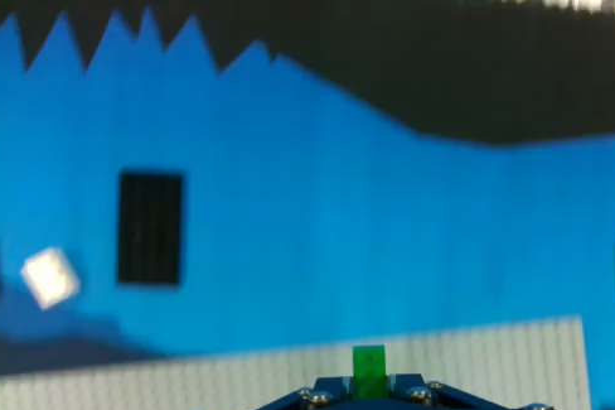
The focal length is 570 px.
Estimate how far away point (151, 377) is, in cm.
30.8
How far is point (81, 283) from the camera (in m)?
0.306
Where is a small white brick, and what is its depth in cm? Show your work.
Location: (49, 276)
Endpoints: (38, 253), (62, 300)
Span in the image = √((62 - 38)² + (300 - 253)²) = 53 px
Real span ≈ 2.7 cm
Depth = focal length × real span / span in the image = 570 × 2.7 / 53 = 29.0 cm
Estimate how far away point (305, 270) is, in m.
0.309
